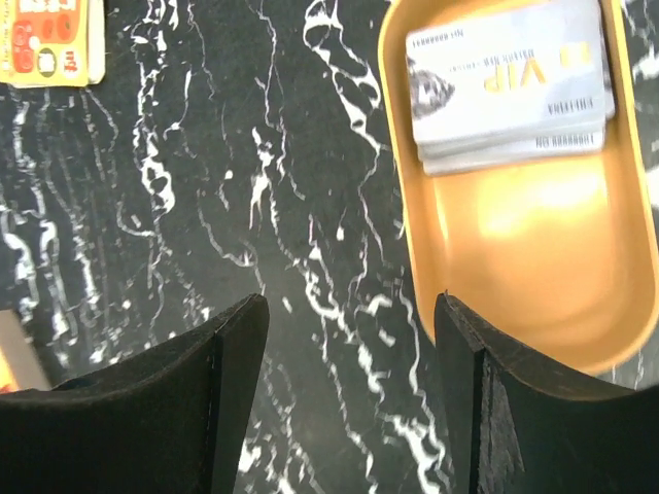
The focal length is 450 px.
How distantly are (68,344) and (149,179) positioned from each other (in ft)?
0.536

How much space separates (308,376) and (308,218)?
0.101 meters

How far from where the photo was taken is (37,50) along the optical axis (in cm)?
36.9

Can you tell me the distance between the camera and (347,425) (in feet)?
0.908

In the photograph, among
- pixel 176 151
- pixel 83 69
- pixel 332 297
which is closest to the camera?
pixel 332 297

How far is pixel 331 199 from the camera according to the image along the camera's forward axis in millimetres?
273

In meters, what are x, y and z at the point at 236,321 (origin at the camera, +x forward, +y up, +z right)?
(0.118, -0.019, -0.024)

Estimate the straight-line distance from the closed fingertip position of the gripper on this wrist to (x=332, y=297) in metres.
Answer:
0.128

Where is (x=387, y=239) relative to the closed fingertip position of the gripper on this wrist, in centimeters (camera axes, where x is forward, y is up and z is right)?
(10.9, 2.4, 2.8)

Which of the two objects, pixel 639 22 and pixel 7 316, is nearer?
pixel 639 22

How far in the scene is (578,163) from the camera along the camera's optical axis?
0.208 metres

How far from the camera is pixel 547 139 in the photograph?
0.646 ft

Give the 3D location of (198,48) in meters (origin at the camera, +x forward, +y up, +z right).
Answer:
(0.312, 0.134, -0.088)

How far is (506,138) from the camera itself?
0.201 m

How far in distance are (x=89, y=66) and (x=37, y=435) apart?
1.219 feet

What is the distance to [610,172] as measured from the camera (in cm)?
20.0

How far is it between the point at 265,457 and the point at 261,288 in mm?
116

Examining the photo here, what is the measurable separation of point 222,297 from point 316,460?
0.407ft

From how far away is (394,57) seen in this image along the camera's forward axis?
216mm

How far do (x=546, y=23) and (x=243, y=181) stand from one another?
0.197 meters

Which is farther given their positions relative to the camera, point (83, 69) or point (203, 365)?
point (83, 69)

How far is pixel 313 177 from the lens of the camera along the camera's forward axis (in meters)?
0.278

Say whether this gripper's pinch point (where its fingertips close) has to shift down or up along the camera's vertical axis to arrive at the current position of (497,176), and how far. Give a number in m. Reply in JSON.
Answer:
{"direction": "up", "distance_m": 0.056}

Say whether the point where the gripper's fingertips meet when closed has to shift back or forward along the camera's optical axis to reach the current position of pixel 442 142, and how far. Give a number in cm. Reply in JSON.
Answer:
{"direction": "forward", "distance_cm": 6.2}

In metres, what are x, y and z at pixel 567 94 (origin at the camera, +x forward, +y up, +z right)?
(0.186, 0.067, 0.104)

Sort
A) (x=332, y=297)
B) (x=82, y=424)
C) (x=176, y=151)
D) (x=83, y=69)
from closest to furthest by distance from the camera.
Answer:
(x=82, y=424)
(x=332, y=297)
(x=176, y=151)
(x=83, y=69)
